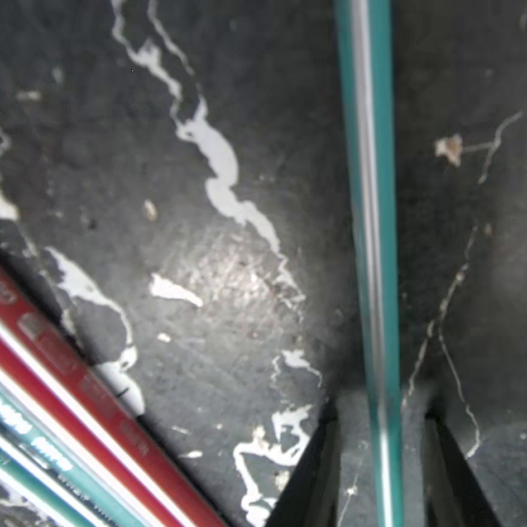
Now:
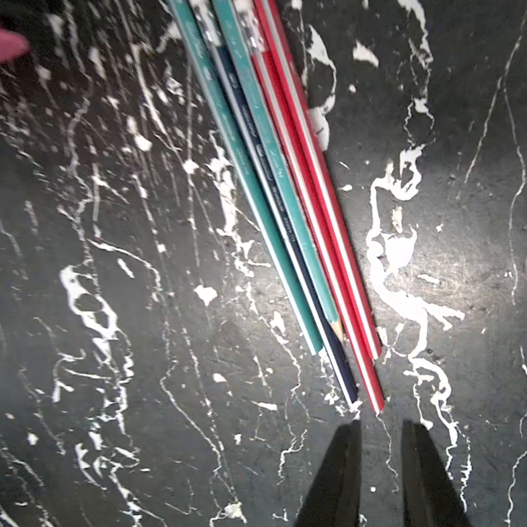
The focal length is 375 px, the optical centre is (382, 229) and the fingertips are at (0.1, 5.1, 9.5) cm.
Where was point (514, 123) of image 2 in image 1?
[459, 377]
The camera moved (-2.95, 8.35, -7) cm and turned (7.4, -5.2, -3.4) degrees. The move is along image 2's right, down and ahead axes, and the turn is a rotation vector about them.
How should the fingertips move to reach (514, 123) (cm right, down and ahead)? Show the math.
Match in image 1: (459, 377)
Lens distortion: small
Corrected for the turn = (459, 377) rotated by (-7.4, 5.2, 3.4) degrees = (490, 447)
Disparity in y = 447 - 123 = 324 px
Pixels from centre = 447 - 229 = 218 px
Depth = (focal length × move down - pixels from centre × move ahead) / disparity = (375 × 8.35 - 218 × (-7)) / 324 = (3131.25 - (-1526)) / 324 = 4657.25 / 324 = 14.4 cm
Right of the camera ≈ 5.1 cm
Down from the camera ≈ -3.8 cm
From the fingertips = (right, down, depth) - fingertips = (5.1, -3.8, 14.4) - (0.1, 5.1, 9.5) = (5.0, -8.9, 4.9) cm
If I closed now, would that point be between the fingertips? no
